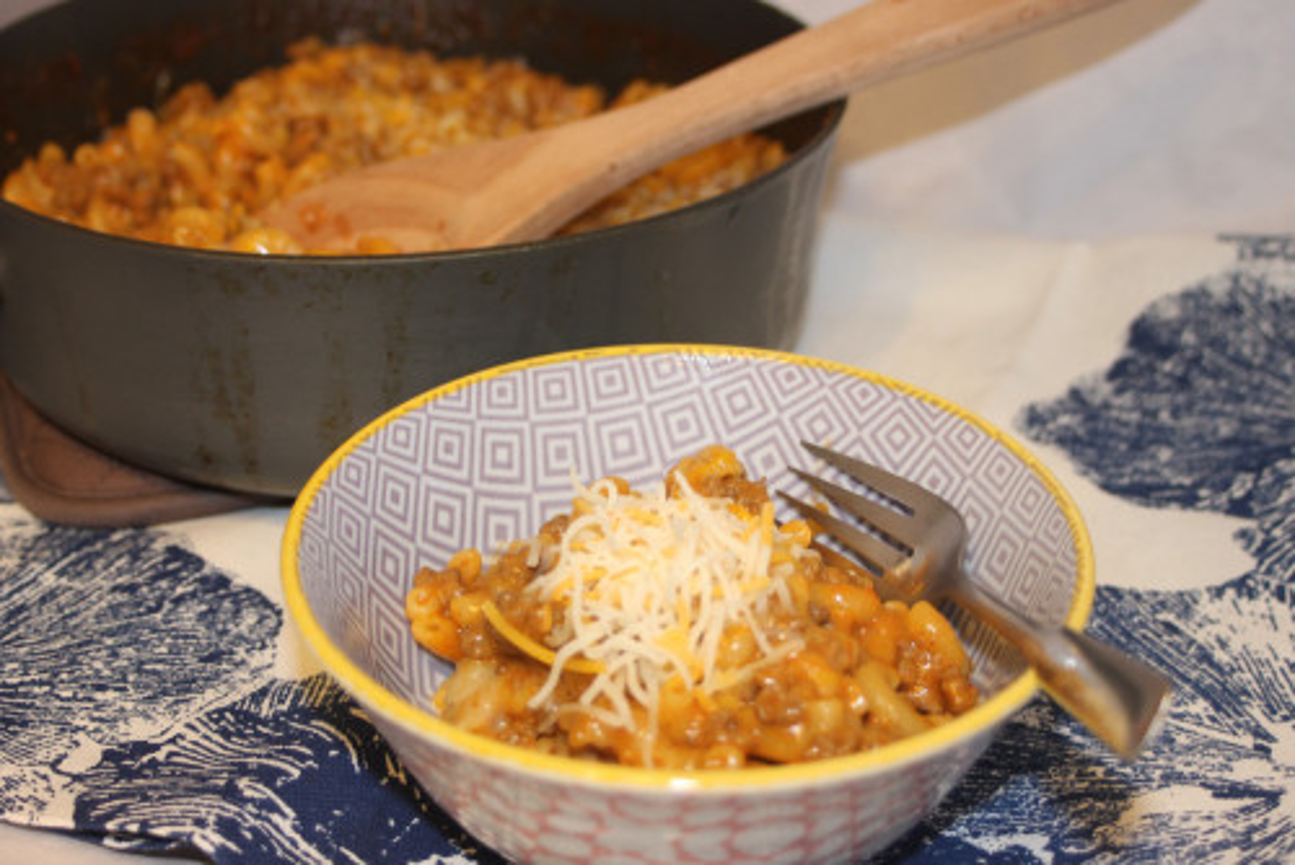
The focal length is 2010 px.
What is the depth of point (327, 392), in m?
0.49
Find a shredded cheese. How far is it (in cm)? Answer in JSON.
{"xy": [661, 594], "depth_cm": 38.8}
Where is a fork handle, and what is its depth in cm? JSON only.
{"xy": [1083, 674], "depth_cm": 36.2}
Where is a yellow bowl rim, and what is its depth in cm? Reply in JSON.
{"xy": [669, 778], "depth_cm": 33.8}
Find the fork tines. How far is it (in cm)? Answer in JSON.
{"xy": [863, 508], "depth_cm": 44.4}
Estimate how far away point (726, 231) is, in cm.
50.7
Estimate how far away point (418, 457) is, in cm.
44.9
